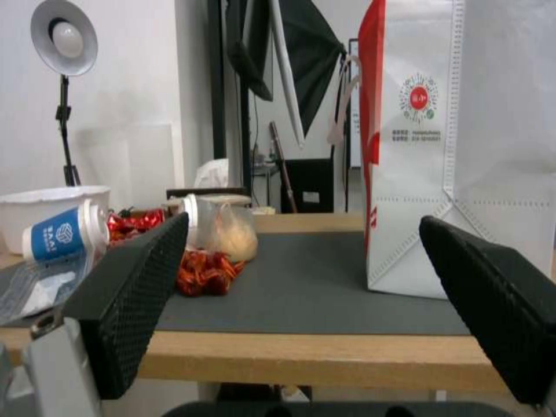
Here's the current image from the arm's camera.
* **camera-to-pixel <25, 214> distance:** 53.7 centimetres
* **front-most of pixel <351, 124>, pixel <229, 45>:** pixel <229, 45>
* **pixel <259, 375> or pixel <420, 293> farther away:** pixel <420, 293>
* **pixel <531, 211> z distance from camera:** 29.2 centimetres
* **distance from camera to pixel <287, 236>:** 61.5 centimetres
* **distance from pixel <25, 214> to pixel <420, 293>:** 69.7 centimetres
